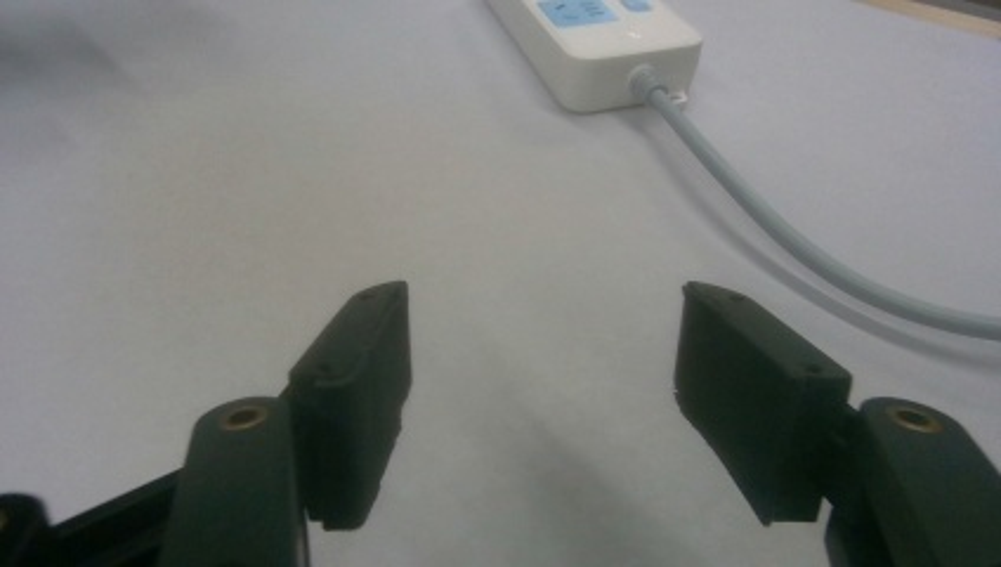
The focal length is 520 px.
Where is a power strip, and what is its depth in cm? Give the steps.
Pixel: (586, 41)
Edge pixels: (527, 56), (697, 56)
Span in pixels = 697 - 527 = 170 px
Actual span: about 8.6 cm
Depth = focal length * actual span / span in pixels = 520 * 8.6 / 170 = 26.3 cm
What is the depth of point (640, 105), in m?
0.256
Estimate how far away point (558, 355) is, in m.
0.164
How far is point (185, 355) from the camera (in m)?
0.164
